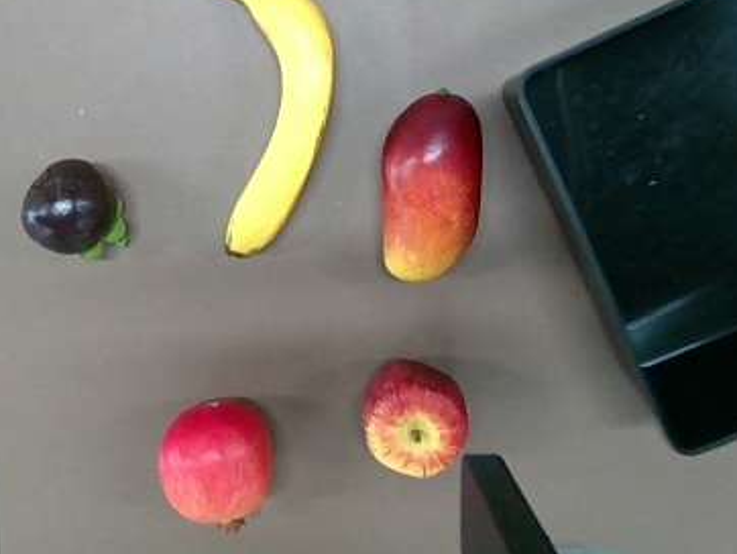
1. how much distance between gripper fingers and the apple
[m] Use a full sentence.
The apple lies roughly 0.354 m from the fingertips.
